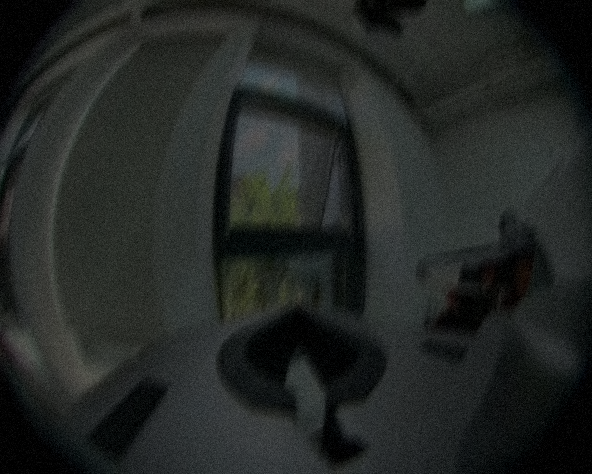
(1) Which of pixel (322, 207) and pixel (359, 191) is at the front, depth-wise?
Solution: Pretty sure it's pixel (359, 191).
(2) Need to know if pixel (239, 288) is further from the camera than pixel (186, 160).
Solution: yes
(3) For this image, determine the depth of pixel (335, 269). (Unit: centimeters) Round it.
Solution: 98 cm.
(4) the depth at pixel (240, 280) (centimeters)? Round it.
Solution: It's 68 cm away.
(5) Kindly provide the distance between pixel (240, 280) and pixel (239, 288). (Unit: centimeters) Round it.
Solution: About 4 cm, straight-line.
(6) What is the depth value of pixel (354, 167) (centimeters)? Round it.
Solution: The depth is 78 cm.
